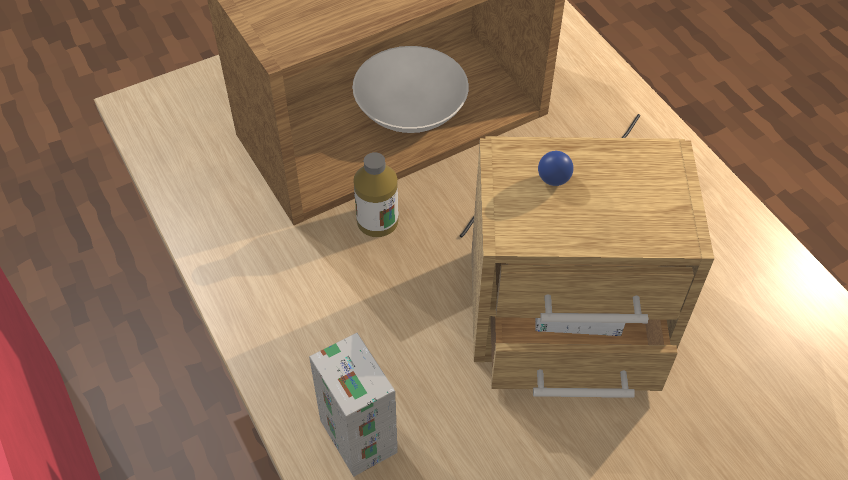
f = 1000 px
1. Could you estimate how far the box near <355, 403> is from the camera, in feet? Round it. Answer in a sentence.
That's 4 feet.
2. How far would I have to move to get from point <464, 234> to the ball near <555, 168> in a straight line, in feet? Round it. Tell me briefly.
approx 1 foot
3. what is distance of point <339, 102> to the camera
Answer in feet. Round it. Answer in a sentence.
I'd estimate 5 feet.
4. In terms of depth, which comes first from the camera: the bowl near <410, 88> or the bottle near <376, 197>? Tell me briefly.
The bottle, by the look of it.
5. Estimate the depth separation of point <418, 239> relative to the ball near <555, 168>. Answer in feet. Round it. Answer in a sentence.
It's 1 foot farther away.
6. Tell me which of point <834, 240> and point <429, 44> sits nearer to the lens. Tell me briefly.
Closer: point <429, 44>
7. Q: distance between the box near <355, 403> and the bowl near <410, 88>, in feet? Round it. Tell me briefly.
About 2 feet, straight-line.
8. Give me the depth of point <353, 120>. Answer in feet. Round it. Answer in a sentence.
The depth is 5 feet.
